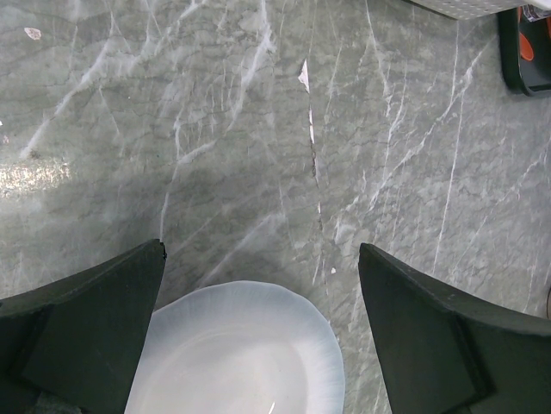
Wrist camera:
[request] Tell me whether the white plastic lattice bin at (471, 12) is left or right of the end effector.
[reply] right
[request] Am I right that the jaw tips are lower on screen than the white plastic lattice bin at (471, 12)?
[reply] yes
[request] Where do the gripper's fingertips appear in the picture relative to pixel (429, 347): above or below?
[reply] above
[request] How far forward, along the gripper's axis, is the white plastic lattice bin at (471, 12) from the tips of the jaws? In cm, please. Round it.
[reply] 28
